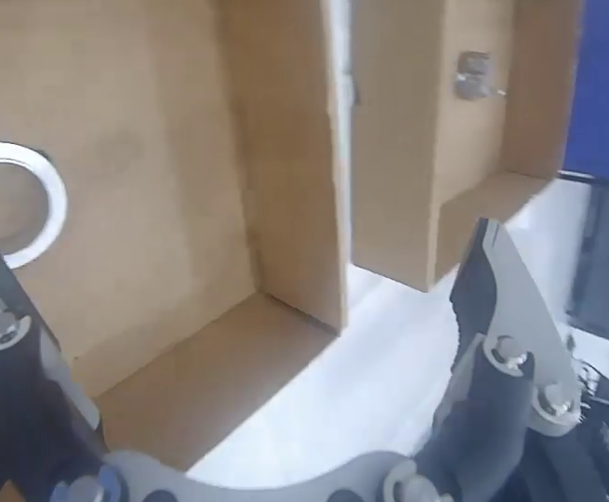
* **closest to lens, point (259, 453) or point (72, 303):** Point (72, 303)
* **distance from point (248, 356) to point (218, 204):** 85 millimeters
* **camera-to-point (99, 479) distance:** 63 millimeters
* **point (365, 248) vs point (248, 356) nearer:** Point (248, 356)
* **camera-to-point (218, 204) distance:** 246 millimeters
